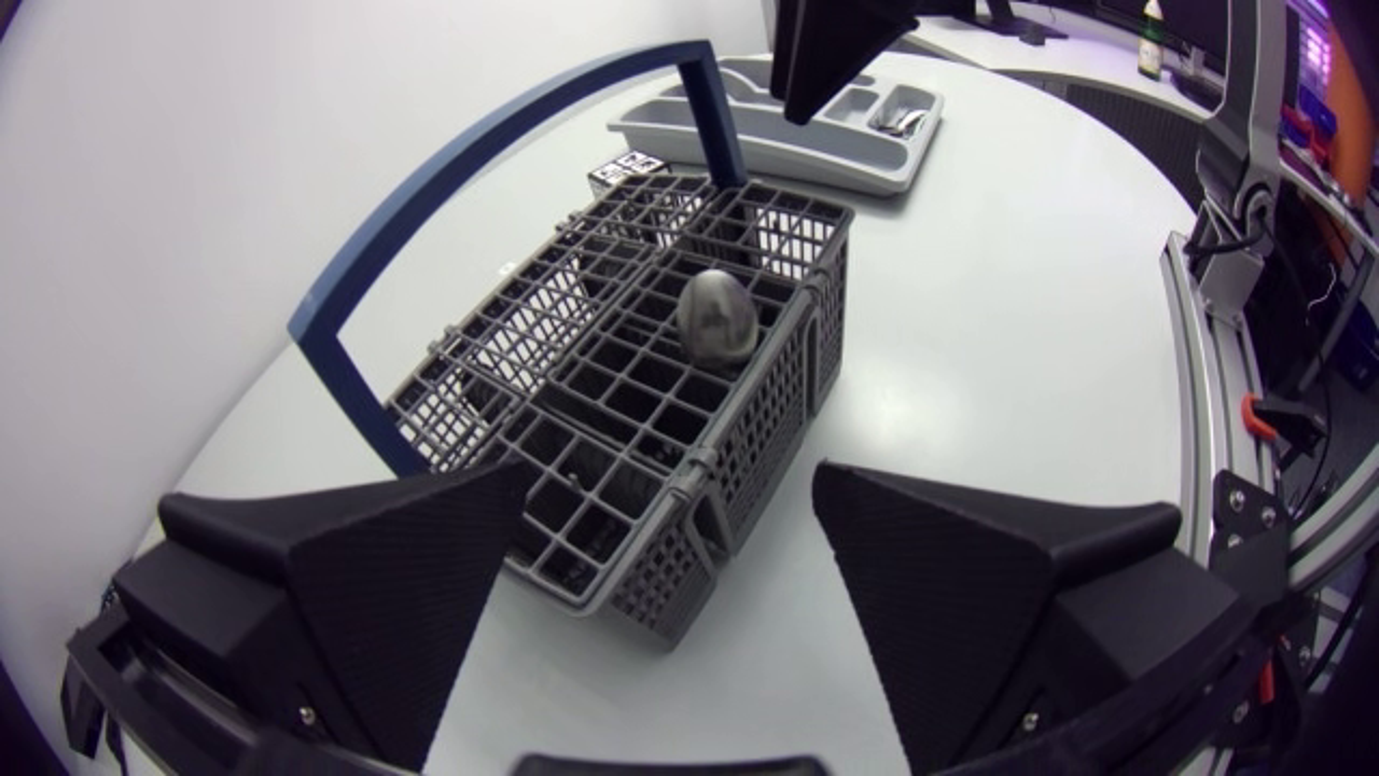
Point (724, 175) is thirteen centimetres above the table.
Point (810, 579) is zero centimetres above the table.
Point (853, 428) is zero centimetres above the table.
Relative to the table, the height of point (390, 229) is twenty-one centimetres.
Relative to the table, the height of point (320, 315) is twenty-one centimetres.
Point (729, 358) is thirteen centimetres above the table.
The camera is twenty-six centimetres above the table.
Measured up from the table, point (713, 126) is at sixteen centimetres.
